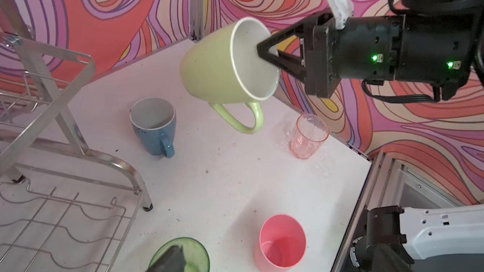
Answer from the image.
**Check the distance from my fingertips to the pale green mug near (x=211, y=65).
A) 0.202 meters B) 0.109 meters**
A

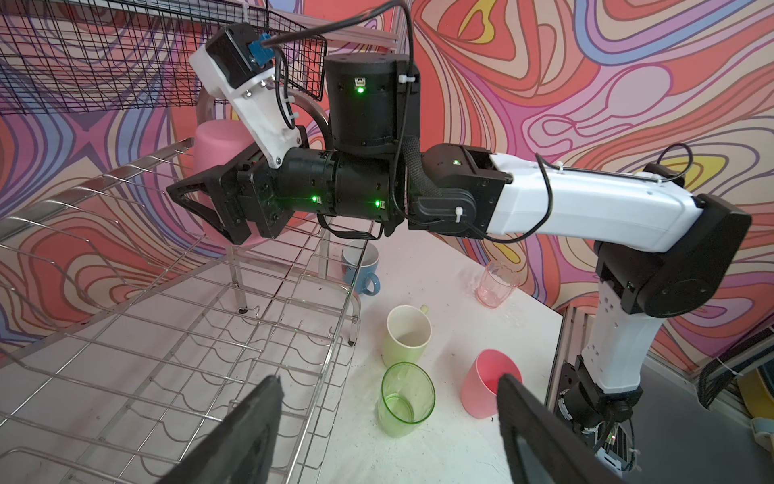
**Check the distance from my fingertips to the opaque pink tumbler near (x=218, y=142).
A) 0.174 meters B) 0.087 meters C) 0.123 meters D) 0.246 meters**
D

